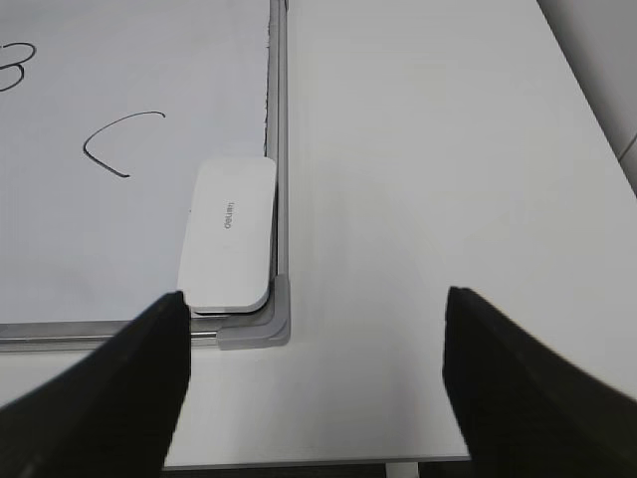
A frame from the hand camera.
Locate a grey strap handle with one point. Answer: Not visible
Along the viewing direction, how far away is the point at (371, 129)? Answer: 17.8 inches
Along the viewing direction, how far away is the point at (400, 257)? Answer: 14.8 inches
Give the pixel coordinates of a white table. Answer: (429, 150)
